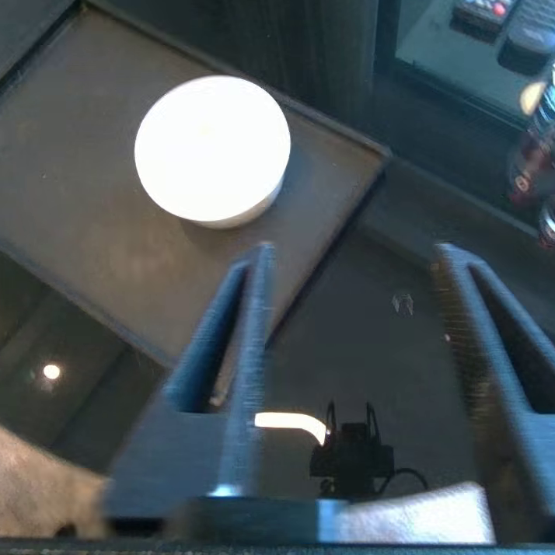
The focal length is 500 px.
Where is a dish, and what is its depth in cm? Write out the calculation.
Position in the image: (213, 151)
Edge pixels: (142, 121), (283, 176)
Size in the image = sqrt((283 - 142)^2 + (176 - 121)^2) = 151 px
Real size ≈ 12.4 cm
Depth = focal length * real size / size in the image = 500 * 12.4 / 151 = 41.1 cm
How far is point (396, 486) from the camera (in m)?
0.351
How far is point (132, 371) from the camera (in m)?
0.391
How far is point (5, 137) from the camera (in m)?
0.464
